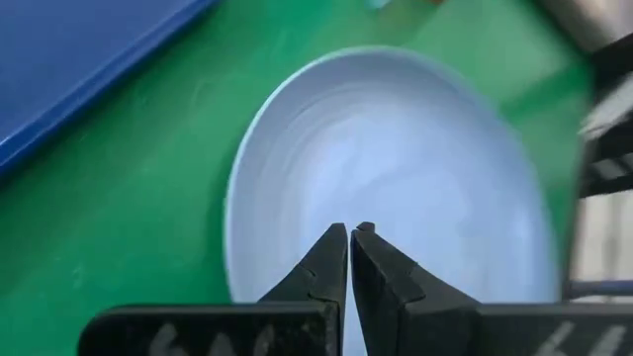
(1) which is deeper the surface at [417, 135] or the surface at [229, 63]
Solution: the surface at [417, 135]
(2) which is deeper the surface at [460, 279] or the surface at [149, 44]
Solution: the surface at [460, 279]
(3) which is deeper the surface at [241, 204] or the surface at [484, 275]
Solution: the surface at [484, 275]
